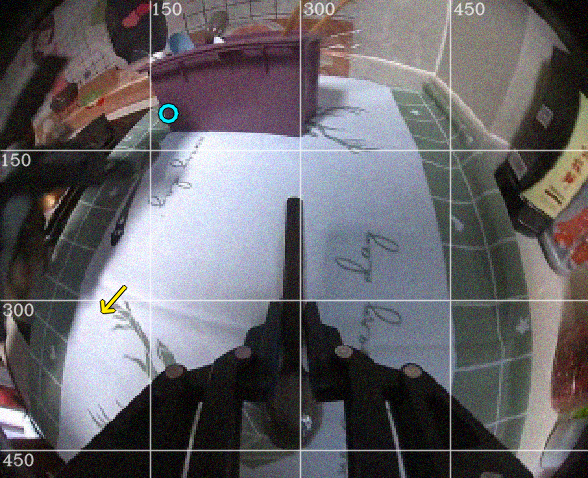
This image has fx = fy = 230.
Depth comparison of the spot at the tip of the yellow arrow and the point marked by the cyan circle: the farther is the point marked by the cyan circle.
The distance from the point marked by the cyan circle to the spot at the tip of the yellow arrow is 232 millimeters.
